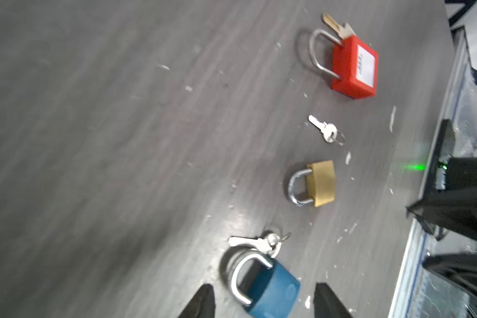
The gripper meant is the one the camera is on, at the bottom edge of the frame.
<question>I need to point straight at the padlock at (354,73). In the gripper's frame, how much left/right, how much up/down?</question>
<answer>Right: 3.2in, up: 3.3in</answer>
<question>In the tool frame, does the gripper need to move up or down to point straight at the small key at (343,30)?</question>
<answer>Up</answer>
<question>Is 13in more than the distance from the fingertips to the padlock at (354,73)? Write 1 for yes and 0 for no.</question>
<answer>1</answer>
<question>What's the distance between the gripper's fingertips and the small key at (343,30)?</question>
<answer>About 8.8in</answer>
